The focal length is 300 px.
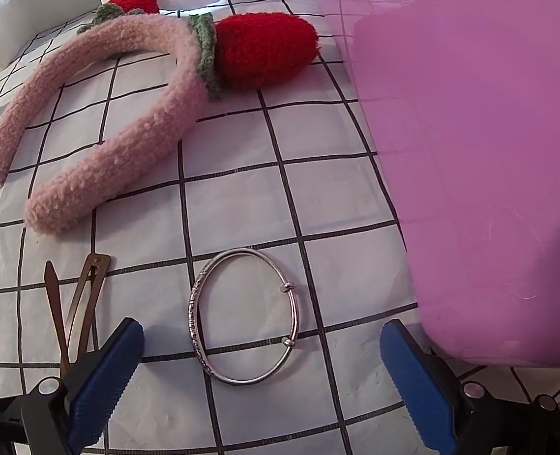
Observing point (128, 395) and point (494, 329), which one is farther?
point (128, 395)

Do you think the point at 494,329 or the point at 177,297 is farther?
the point at 177,297

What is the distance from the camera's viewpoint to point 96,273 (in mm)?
115

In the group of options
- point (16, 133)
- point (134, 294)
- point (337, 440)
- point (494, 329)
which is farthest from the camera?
point (16, 133)

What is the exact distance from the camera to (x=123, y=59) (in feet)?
0.592

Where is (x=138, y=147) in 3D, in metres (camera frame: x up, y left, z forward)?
(0.036, 0.062, 0.120)

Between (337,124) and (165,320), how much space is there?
129 mm

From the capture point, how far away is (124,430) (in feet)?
0.289

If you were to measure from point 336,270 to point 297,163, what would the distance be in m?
0.054

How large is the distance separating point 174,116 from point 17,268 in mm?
114

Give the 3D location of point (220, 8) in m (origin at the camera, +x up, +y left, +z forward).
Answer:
(0.198, 0.049, 0.215)

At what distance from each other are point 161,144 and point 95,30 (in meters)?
0.132

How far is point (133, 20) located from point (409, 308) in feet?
0.778

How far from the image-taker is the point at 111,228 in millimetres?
125

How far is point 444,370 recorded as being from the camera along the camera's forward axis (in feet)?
0.242

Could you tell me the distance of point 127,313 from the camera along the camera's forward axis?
110 millimetres

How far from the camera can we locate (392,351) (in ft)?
0.318

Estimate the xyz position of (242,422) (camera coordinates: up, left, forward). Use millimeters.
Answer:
(-72, 13, 95)

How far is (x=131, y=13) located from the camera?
15.9 centimetres

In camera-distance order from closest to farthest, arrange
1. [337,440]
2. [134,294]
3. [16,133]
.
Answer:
[337,440] < [134,294] < [16,133]

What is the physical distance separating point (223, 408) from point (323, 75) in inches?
7.34

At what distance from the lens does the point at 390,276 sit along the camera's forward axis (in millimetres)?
123

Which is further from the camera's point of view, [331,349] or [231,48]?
[231,48]
